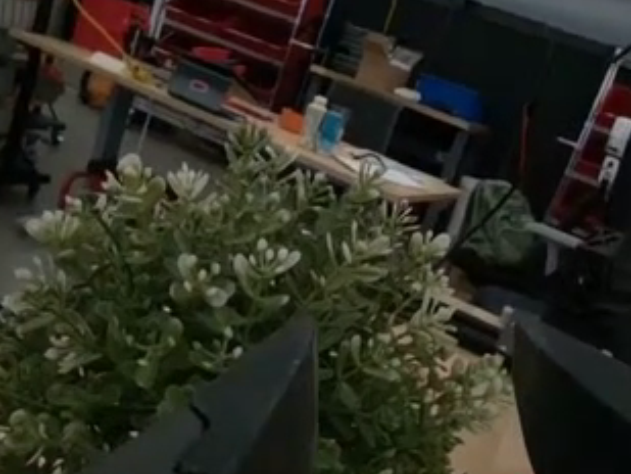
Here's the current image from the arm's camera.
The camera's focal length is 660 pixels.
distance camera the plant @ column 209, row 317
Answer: Approx. 19 cm
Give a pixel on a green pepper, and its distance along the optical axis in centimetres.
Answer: I can't find the green pepper in this picture.
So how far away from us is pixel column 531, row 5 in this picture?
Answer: Approx. 469 cm
